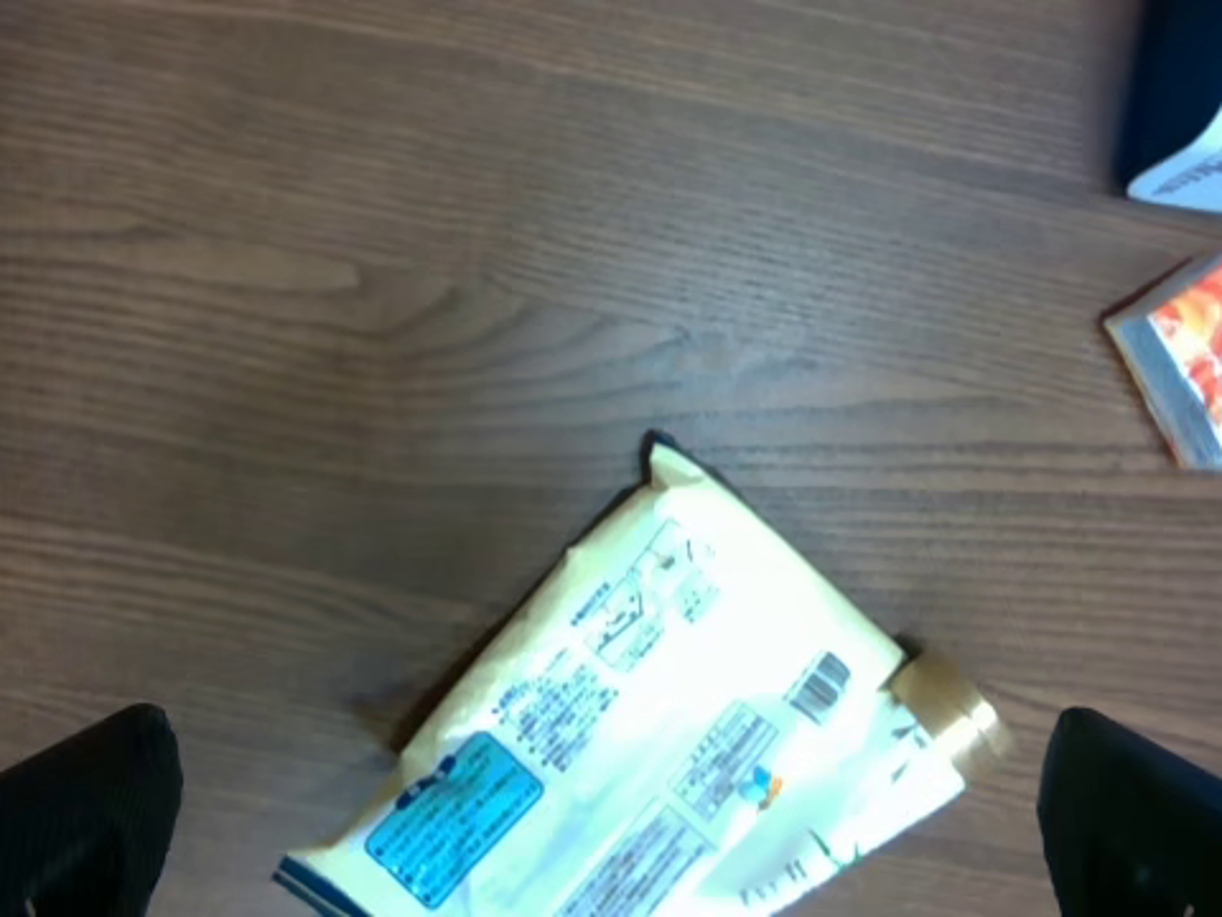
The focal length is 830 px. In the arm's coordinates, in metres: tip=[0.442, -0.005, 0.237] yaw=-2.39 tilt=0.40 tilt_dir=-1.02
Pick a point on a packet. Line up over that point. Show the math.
Packet: pixel (691, 739)
Spot straight below the gripper: (544, 507)
Offset right in the picture ≈ 0.054 m
Offset up in the picture ≈ -0.084 m
Picture right, in the arm's axes = (cos(yaw), sin(yaw)) = (cos(-2.39), sin(-2.39)) = (-0.731, -0.683)
Picture up, in the arm's axes = (-sin(yaw), cos(yaw)) = (0.683, -0.731)
Move = offset right × picture right + offset up × picture up = 0.054 × (-0.731, -0.683) + (-0.084) × (0.683, -0.731) = (-0.097, 0.025) m
New position = tip + move = (0.442, -0.005) + (-0.097, 0.025) = (0.345, 0.020) m
Length of the move = √((-0.097)² + 0.025²) = 0.100 m
Lined up to begin with (within 0.02 m)? 0.100 ≥ 0.02, so no
